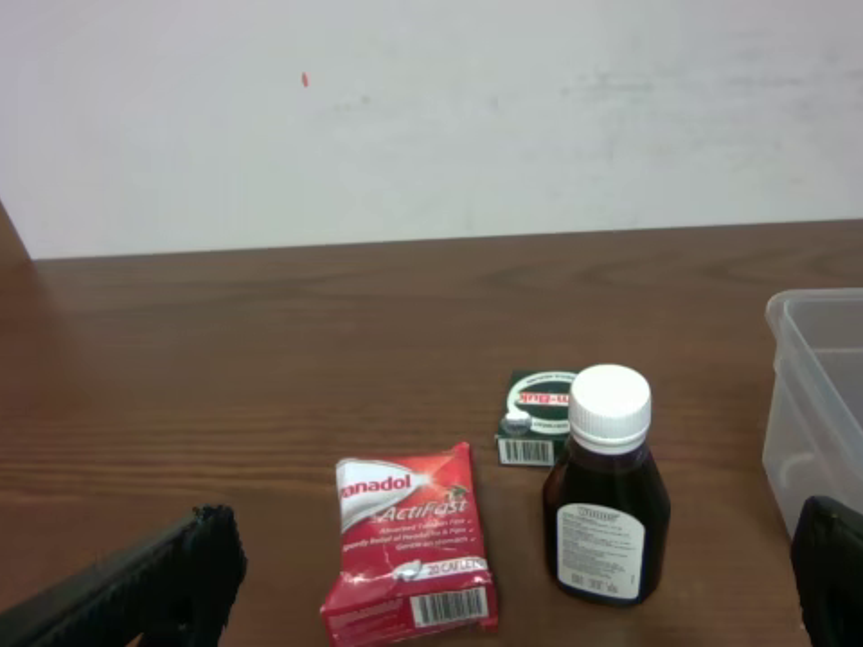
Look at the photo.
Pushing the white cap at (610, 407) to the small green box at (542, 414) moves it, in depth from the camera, farther
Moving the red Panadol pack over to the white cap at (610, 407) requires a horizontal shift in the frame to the right.
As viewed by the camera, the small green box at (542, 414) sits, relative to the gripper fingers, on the right.
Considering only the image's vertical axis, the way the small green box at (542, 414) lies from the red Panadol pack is up.
